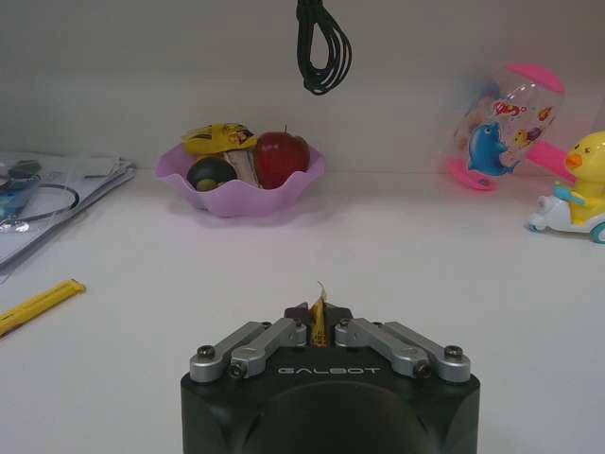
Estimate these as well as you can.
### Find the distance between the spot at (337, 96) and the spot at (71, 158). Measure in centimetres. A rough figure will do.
Roughly 42 centimeters.

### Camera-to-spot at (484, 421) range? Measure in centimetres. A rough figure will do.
Roughly 22 centimeters.

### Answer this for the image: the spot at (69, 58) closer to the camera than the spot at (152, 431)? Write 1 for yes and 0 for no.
0

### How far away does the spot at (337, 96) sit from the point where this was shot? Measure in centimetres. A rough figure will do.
Roughly 55 centimeters.

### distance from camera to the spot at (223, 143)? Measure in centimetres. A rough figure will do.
Roughly 48 centimeters.

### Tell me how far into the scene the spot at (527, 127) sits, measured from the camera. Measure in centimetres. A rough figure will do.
Roughly 47 centimeters.

